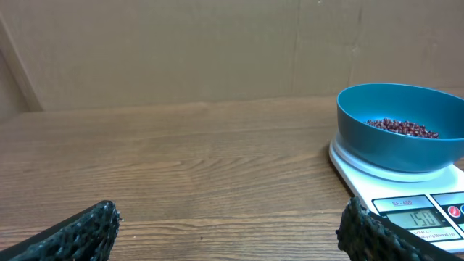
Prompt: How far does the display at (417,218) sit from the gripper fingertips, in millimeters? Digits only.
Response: 275

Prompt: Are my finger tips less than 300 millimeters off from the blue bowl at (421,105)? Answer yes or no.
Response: No.

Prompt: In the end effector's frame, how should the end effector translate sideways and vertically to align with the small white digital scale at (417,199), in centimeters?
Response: 22.3 to the right, then 12.5 down

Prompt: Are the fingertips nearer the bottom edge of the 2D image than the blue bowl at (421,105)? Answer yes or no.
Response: Yes.

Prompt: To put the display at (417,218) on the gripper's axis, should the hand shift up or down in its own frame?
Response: down

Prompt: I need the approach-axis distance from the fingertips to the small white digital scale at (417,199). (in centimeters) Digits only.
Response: 14.5

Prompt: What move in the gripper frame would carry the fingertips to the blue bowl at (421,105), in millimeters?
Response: 288 to the right, then 49 down, then 268 forward

